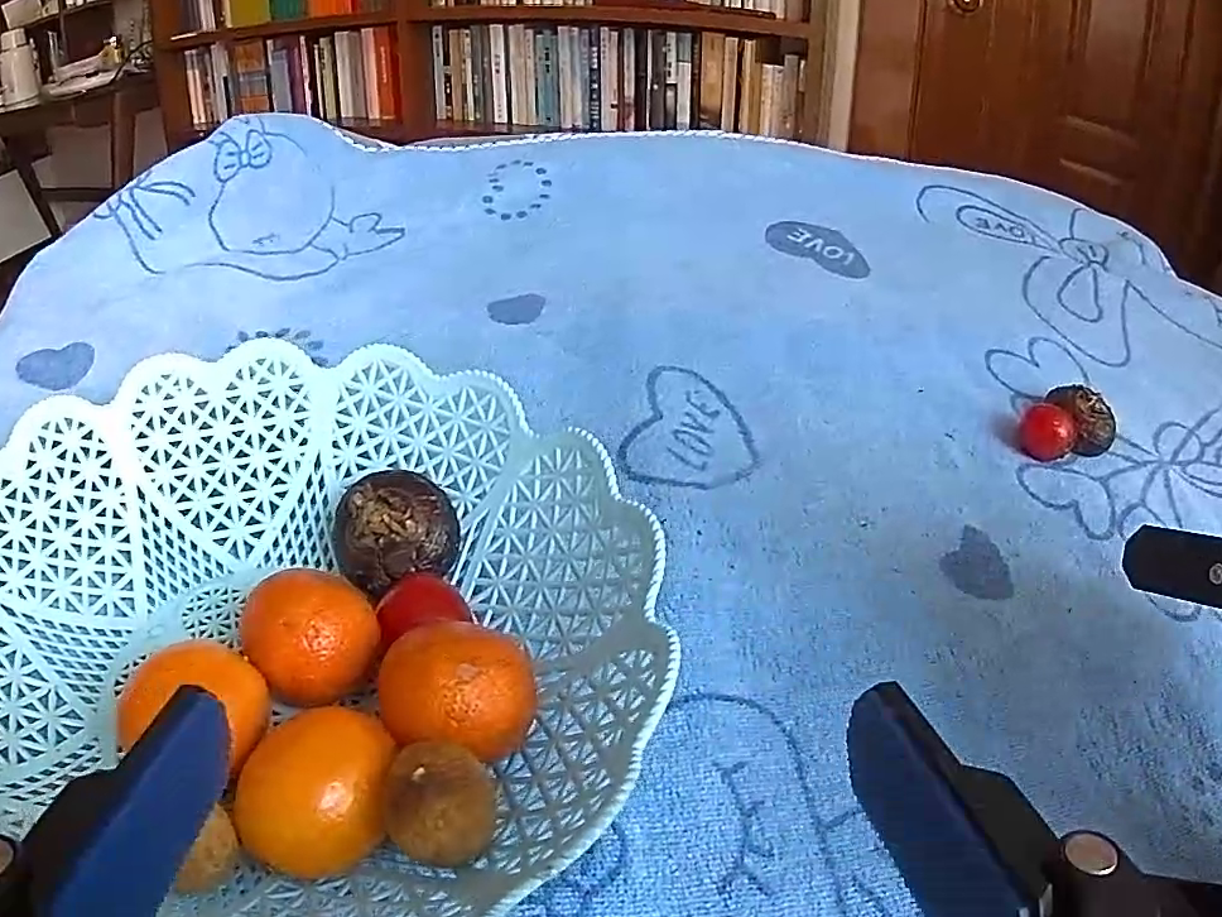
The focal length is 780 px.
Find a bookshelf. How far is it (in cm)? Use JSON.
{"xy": [431, 39], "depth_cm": 144.3}
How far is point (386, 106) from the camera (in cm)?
156.7
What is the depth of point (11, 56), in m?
1.775
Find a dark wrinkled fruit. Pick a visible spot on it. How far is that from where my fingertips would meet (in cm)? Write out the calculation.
Where the fingertips would meet: at (531, 679), depth ≈ 13.1 cm
Dark wrinkled fruit: at (397, 523), depth ≈ 22.8 cm
Ahead = object depth - fingertip depth = 22.8 - 13.1 = 9.7 cm
Right of the fingertips ≈ -4.0 cm
Down from the fingertips ≈ -2.1 cm
Distance = √(ahead² + right² + down²) = √(9.7² + (-4.0)² + (-2.1)²) = 10.7 cm
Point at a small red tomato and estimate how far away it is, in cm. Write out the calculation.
Location: (424, 598)
Edges: (378, 616), (458, 591)
Span in pixels = √((458 - 378)² + (616 - 591)²) = 84 px
Real span ≈ 2.3 cm
Depth = focal length · real span / span in pixels = 780 · 2.3 / 84 = 21.4 cm
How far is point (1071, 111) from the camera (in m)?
1.102
